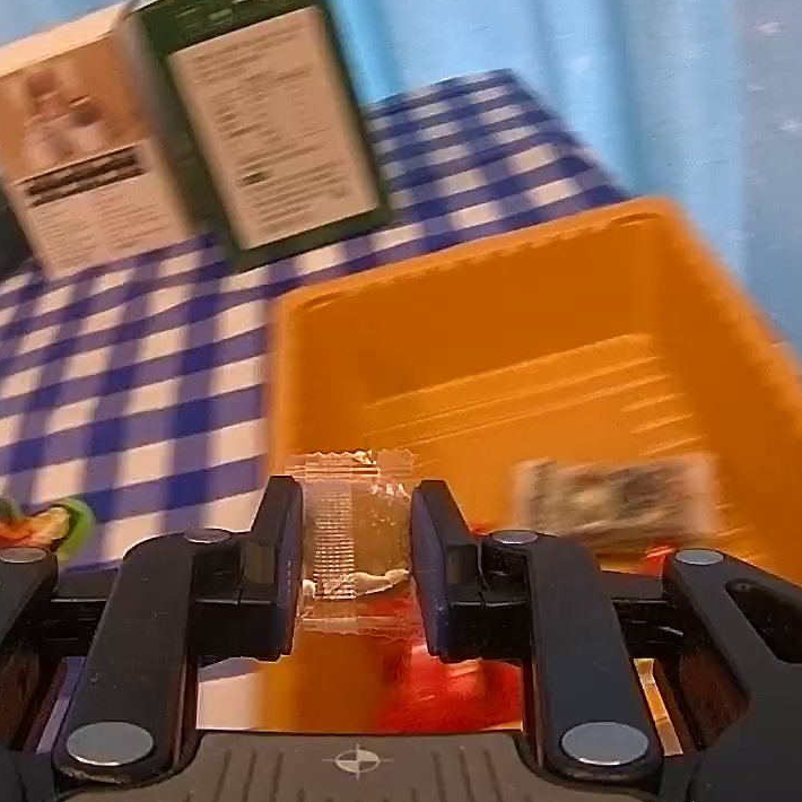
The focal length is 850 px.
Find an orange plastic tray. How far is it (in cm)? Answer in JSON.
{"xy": [599, 334], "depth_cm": 43.8}
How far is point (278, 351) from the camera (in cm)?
40.4
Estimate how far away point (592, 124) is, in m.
0.893
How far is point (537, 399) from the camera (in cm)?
42.0
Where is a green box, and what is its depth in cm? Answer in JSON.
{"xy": [242, 54], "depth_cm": 52.5}
